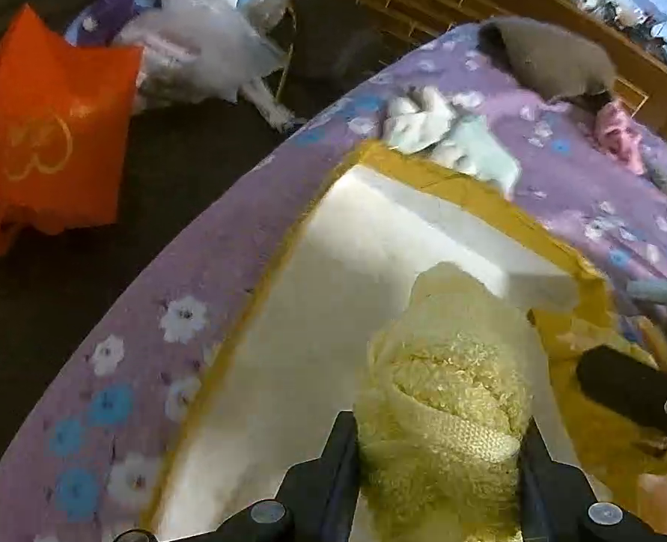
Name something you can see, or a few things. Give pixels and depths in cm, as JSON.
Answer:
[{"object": "purple flowered tablecloth", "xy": [87, 404], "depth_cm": 17.6}, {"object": "rolled yellow terry towel", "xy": [446, 397], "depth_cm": 9.8}]

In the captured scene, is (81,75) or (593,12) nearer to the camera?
(81,75)

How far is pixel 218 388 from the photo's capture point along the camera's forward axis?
0.172 metres

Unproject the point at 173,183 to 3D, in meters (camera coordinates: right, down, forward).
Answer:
(-0.269, -0.146, 0.728)

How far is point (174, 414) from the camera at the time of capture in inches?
7.16

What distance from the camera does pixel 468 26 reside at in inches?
24.77

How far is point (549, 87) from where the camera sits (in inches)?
20.86

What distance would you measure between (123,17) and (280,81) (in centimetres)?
39.1

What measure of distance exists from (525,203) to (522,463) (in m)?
0.312

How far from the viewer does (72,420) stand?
0.170 meters

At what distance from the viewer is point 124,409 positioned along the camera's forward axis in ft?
0.585

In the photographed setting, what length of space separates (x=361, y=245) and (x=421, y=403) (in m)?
0.157

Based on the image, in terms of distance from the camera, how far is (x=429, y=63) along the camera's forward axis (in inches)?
18.99

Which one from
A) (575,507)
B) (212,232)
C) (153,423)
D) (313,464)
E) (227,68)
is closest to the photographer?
(575,507)

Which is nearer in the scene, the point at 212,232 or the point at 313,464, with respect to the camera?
the point at 313,464

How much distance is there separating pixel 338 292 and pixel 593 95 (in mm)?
584

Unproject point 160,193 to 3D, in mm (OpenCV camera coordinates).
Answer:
(-282, -127, 705)

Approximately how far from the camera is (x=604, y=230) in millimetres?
364
